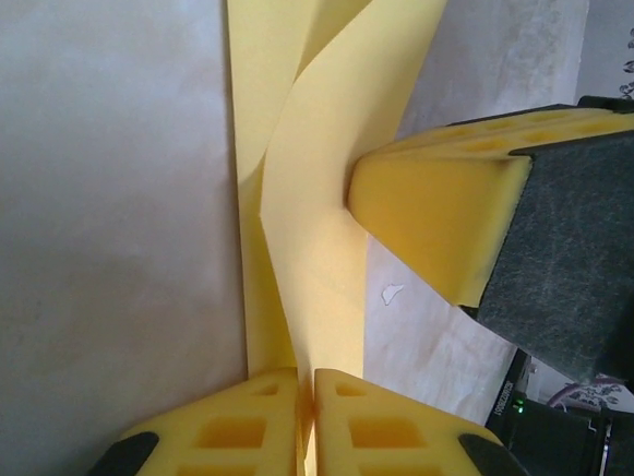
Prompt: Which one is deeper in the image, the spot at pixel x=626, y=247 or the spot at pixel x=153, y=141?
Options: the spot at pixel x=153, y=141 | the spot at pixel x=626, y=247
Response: the spot at pixel x=626, y=247

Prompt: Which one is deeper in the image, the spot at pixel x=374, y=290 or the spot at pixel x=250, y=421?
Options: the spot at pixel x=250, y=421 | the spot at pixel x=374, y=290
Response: the spot at pixel x=374, y=290

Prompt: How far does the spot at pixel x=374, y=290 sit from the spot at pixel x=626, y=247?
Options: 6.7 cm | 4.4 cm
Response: 6.7 cm

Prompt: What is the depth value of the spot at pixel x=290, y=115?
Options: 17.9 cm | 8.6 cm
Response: 8.6 cm

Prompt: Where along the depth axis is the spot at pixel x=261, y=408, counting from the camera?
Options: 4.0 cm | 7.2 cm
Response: 7.2 cm

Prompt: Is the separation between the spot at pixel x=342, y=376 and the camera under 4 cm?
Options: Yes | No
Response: No

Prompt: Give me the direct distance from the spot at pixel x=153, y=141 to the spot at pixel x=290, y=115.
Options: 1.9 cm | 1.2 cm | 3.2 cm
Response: 3.2 cm

